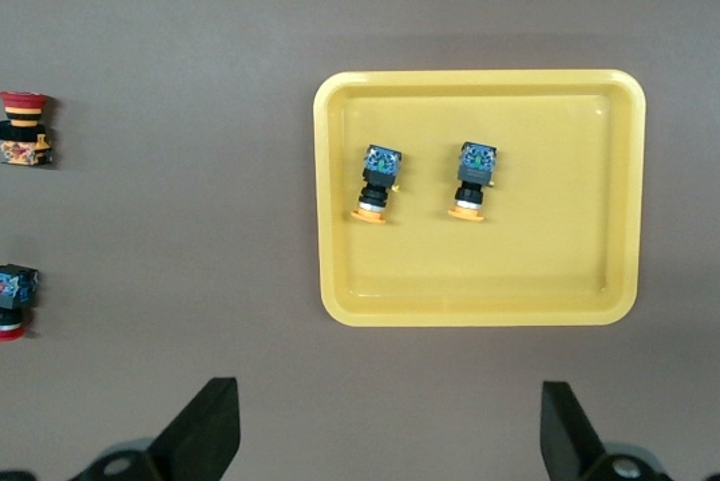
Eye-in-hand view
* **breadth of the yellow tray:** 13.0 inches
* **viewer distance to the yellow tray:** 22.3 inches
